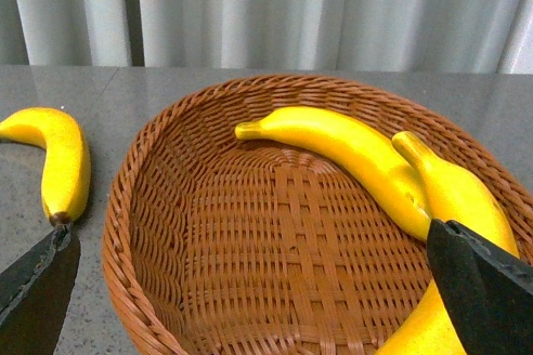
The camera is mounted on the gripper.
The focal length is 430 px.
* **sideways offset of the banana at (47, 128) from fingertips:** 15.7 centimeters left
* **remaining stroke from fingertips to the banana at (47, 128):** 27.6 centimeters
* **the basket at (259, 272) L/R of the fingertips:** Right
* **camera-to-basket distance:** 28.2 centimeters
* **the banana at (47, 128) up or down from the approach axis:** Down
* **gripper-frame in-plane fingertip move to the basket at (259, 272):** 2.7 centimeters right, 14.9 centimeters down
